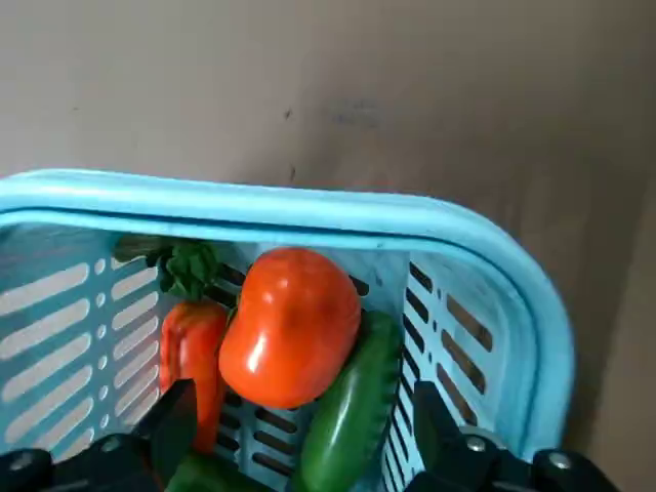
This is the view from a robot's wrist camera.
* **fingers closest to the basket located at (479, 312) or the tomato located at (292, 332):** The tomato
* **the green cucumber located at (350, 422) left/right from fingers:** 2.1 cm to the right
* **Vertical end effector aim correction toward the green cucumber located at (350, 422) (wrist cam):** Down
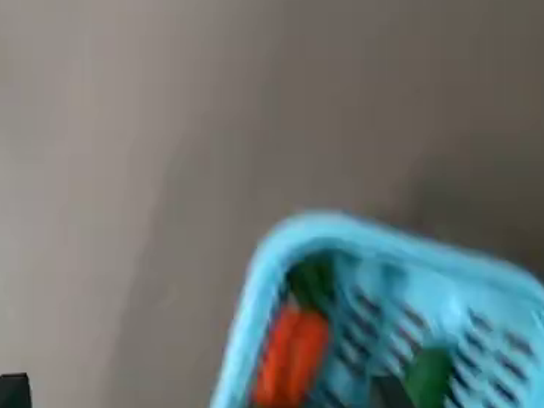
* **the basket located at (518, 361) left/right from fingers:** 19.6 cm to the right
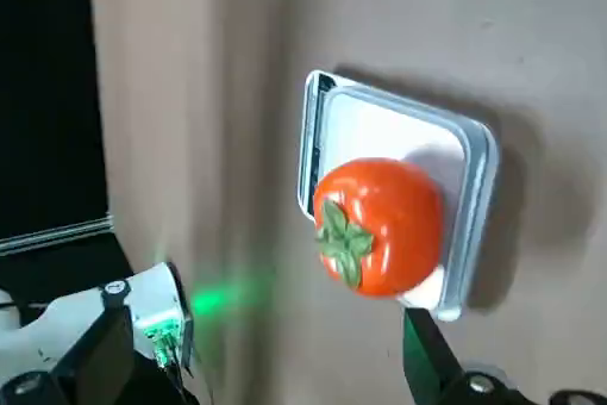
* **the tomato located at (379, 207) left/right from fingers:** 5.4 cm to the right
